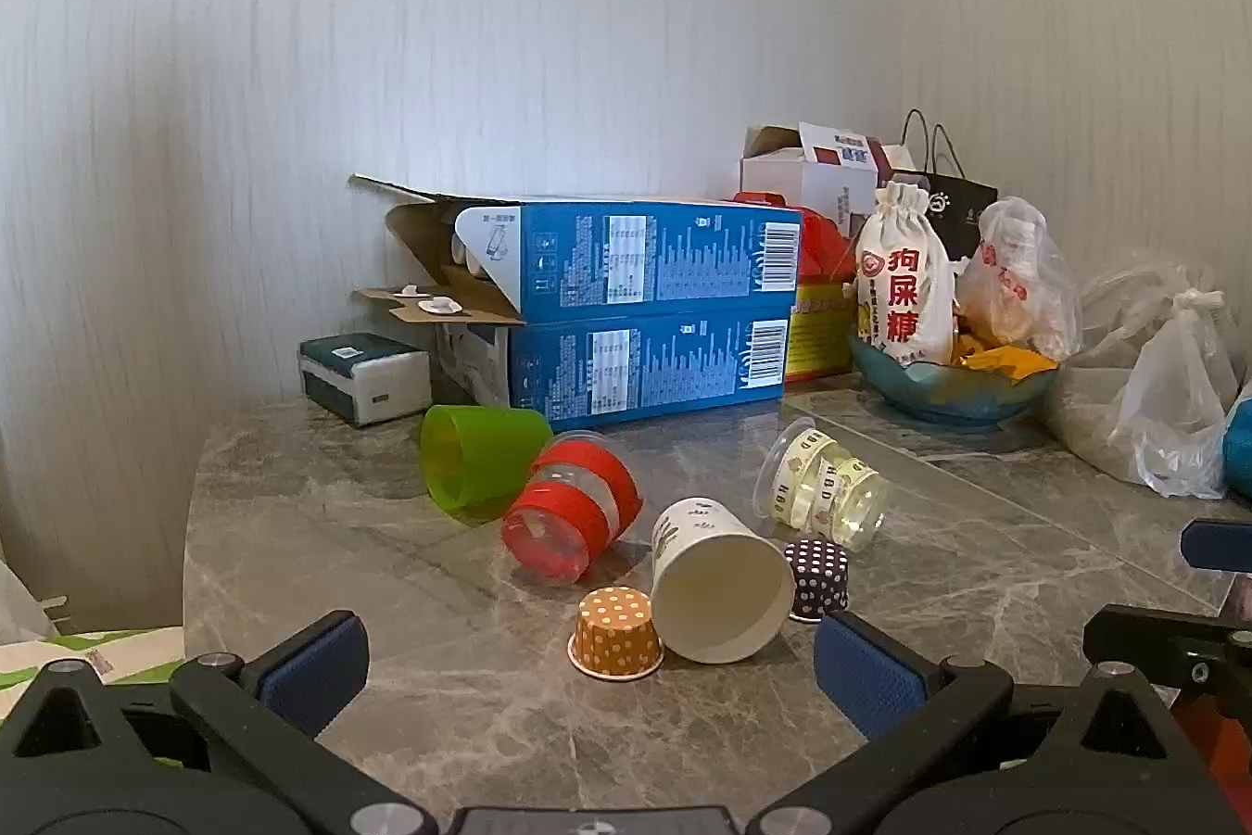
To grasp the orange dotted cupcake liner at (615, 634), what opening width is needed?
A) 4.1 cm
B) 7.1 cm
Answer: A
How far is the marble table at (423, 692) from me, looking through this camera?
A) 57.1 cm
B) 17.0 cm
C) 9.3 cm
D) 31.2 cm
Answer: D
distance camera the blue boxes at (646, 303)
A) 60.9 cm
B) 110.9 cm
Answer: A
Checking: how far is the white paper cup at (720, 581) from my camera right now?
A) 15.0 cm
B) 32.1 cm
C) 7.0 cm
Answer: B
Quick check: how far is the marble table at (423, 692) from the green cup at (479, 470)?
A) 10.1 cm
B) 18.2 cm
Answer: B
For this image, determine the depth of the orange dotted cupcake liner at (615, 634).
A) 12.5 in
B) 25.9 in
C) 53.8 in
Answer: A
